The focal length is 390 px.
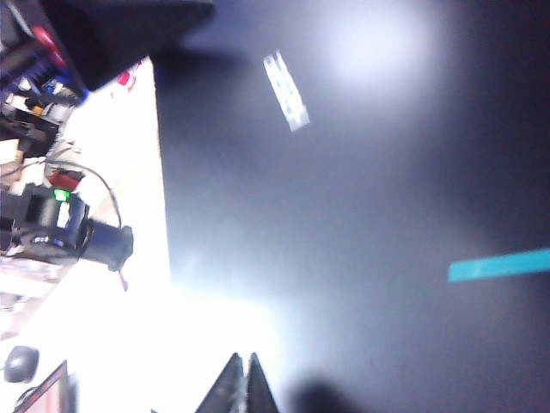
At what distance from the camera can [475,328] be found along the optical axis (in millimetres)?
151

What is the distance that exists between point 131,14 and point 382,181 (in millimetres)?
164

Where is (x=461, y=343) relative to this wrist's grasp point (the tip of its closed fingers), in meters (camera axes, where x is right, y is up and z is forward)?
(0.080, -0.017, 0.057)

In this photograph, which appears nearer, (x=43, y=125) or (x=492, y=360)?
(x=492, y=360)

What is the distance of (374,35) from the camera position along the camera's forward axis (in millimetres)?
239

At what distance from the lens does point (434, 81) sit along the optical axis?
0.20 m

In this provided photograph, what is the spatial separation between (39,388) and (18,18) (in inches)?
20.09

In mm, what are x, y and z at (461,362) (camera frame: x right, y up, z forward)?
(70, -60, 150)

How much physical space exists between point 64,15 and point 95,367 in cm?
41.5

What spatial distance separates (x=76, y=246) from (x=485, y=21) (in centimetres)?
48.0

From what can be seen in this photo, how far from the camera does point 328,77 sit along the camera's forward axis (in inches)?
10.04

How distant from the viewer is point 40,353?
613 millimetres

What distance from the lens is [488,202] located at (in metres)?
0.16

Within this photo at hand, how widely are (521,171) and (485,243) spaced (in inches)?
1.26

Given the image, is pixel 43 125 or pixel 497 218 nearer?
pixel 497 218

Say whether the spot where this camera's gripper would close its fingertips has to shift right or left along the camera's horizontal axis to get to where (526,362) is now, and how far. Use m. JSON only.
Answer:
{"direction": "right", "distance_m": 0.095}

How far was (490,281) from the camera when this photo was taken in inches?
6.00

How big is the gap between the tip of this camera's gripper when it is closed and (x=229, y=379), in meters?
0.01

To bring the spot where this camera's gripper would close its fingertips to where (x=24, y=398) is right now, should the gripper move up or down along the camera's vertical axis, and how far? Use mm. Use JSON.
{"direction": "down", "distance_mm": 236}

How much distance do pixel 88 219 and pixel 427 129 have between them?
453 mm

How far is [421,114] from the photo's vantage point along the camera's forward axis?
198 millimetres

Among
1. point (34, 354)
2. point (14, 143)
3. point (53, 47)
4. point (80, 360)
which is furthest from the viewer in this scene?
point (14, 143)

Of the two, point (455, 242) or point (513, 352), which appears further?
point (455, 242)

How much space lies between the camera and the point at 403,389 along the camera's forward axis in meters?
0.16

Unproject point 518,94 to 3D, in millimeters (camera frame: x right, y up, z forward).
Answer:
(102, 47, 167)

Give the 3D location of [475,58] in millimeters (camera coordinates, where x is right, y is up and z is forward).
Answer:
(93, 70, 187)

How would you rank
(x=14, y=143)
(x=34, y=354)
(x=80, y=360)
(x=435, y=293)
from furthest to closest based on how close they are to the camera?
(x=14, y=143), (x=34, y=354), (x=80, y=360), (x=435, y=293)
